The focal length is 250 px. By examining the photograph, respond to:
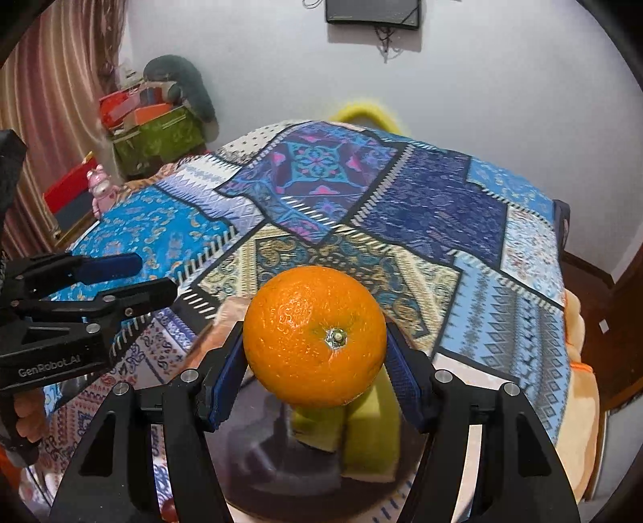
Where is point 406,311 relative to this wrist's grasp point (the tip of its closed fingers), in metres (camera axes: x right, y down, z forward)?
(0.088, 0.007, 0.097)

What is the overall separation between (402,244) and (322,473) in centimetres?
24.8

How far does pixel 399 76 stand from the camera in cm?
79.8

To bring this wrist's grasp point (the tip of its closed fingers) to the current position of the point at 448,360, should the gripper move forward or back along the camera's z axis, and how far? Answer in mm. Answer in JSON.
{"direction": "forward", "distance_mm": 58}

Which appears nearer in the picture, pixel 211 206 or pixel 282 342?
pixel 282 342

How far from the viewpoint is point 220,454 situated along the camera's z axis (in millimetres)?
133

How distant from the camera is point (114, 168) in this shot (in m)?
1.121

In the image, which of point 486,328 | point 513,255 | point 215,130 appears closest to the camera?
point 486,328

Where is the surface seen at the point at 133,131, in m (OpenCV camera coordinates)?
(-0.967, -0.721, 0.915)

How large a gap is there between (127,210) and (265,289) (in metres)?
0.336

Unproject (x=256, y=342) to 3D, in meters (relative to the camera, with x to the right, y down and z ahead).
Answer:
(-0.024, 0.031, 0.098)

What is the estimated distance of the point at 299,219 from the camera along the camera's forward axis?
309mm

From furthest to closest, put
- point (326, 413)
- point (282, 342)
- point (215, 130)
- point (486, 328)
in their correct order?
1. point (215, 130)
2. point (486, 328)
3. point (326, 413)
4. point (282, 342)

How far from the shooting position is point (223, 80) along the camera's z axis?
103.2 cm

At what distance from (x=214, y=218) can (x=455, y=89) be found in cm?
110.2

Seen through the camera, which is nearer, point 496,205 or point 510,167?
point 496,205

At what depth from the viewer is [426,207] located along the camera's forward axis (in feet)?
1.033

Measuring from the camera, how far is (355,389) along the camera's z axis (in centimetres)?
9.4

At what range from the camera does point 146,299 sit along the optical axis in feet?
0.377

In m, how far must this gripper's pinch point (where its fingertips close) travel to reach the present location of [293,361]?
0.039

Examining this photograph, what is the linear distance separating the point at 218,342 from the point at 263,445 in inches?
3.35

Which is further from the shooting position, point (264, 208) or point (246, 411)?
point (264, 208)

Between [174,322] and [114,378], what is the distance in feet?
0.311

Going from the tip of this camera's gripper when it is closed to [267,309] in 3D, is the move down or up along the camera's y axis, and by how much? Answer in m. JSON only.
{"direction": "up", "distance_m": 0.018}

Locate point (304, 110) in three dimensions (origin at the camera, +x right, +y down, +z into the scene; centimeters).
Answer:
(-4.8, -78.3, 107.1)

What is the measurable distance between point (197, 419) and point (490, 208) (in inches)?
15.98

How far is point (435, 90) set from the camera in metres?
0.782
